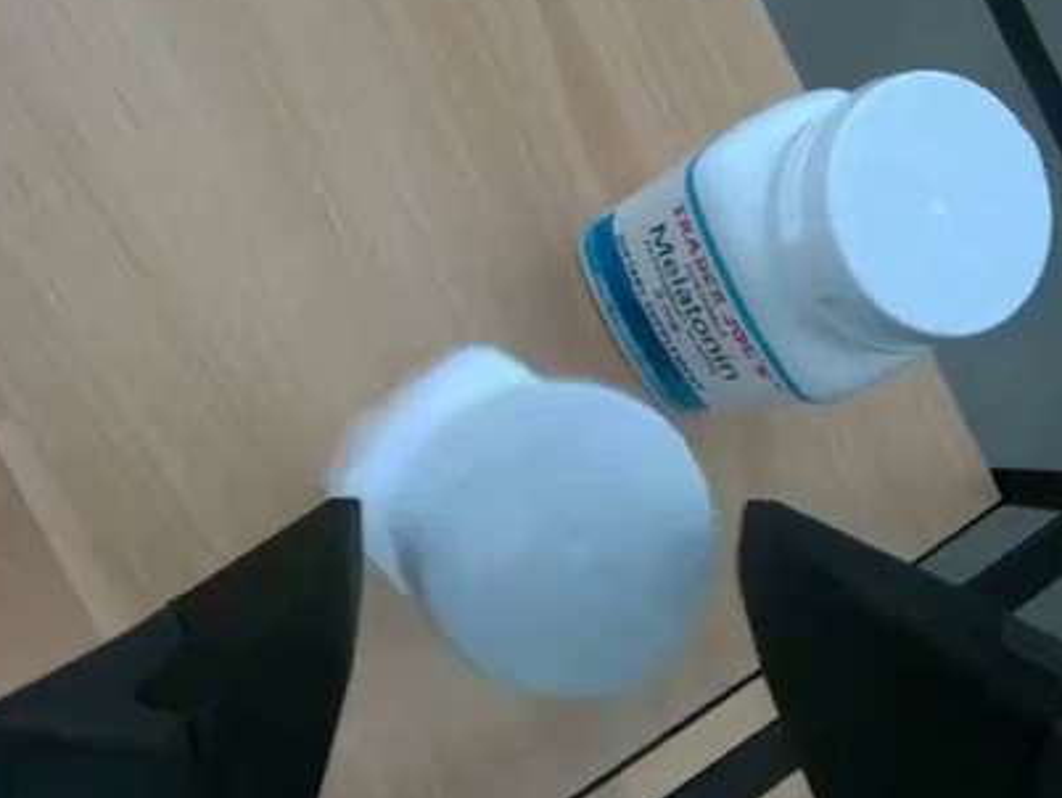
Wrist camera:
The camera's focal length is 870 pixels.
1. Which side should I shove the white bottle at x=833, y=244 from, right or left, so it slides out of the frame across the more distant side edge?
right
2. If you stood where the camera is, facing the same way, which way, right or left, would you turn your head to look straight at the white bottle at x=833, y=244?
right
